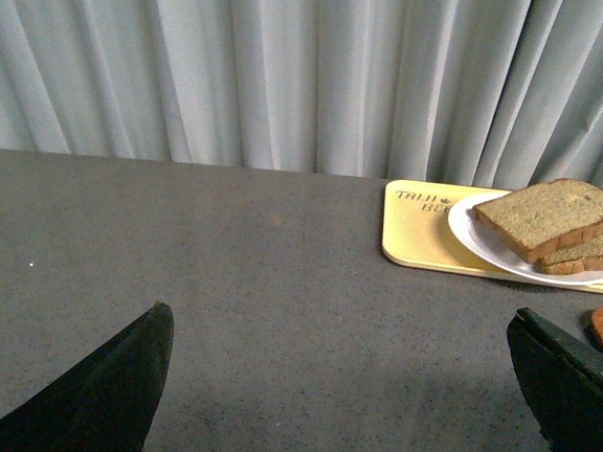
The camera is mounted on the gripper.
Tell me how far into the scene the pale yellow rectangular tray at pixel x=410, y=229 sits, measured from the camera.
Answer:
592 mm
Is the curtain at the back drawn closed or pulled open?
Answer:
The curtain is drawn closed across the back.
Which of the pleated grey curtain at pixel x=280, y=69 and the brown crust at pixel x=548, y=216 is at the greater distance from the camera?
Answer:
the pleated grey curtain
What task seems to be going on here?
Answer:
The gripper seems to be getting ready to handle slices of bread, though it isn't holding anything yet.
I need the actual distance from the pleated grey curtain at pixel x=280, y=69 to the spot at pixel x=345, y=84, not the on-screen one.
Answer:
105 mm
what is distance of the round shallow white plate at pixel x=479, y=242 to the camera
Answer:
531 mm
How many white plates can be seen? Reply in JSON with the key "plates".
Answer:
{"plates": 1}
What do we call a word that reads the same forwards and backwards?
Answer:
A word that reads the same in both directions is called a palindrome.
